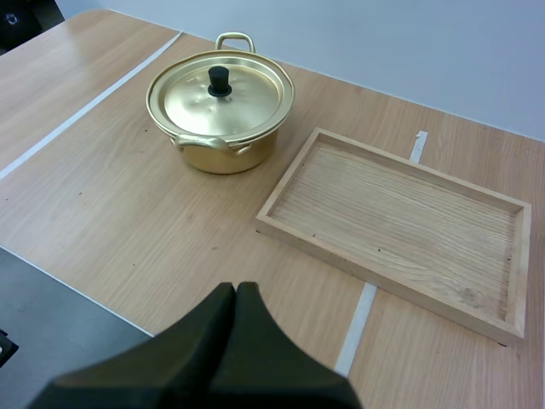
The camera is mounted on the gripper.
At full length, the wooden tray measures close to 261 mm.
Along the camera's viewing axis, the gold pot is 369 mm out.
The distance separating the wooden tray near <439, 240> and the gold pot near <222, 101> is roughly 281 mm.
